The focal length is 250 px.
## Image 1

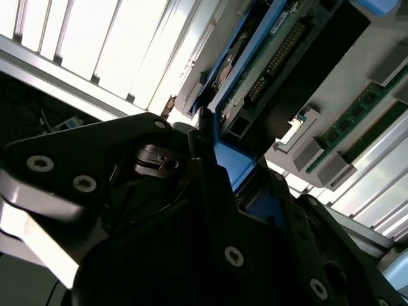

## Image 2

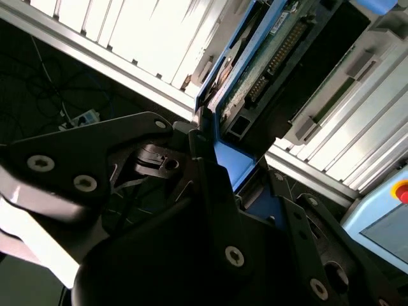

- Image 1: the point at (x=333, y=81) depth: 9.5 inches
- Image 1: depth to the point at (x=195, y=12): 8.9 inches
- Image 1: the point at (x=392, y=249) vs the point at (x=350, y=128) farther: the point at (x=392, y=249)
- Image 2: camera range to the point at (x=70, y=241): 2.5 inches
